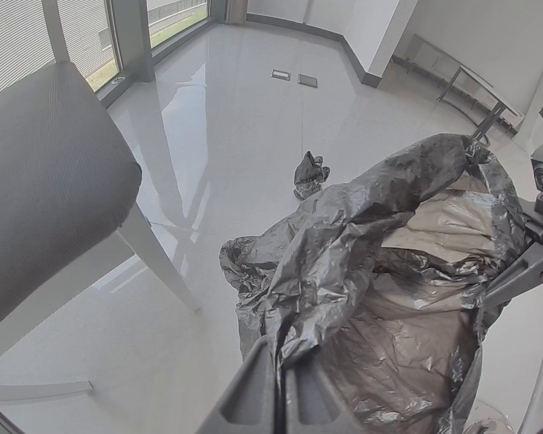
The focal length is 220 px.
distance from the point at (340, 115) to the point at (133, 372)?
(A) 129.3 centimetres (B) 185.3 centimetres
(A) 129.3 centimetres
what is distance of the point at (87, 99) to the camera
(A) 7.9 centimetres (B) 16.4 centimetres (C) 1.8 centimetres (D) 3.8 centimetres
(B) 16.4 centimetres
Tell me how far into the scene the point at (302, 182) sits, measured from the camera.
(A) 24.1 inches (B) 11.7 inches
(A) 24.1 inches
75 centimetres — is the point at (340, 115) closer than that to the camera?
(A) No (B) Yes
(A) No
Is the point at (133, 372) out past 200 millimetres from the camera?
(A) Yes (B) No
(A) Yes
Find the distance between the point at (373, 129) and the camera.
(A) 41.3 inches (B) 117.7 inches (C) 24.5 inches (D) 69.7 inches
(A) 41.3 inches
